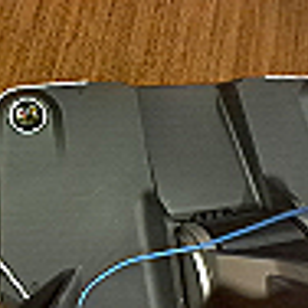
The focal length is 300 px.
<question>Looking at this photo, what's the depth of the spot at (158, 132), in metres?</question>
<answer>roughly 0.512 metres</answer>
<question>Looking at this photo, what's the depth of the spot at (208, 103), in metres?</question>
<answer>roughly 0.556 metres</answer>
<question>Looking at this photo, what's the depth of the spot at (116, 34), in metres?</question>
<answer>roughly 0.806 metres</answer>
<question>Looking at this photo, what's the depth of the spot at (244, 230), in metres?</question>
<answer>roughly 0.375 metres</answer>
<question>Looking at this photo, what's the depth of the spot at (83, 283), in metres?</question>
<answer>roughly 0.377 metres</answer>
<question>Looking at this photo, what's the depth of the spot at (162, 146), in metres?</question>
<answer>roughly 0.506 metres</answer>
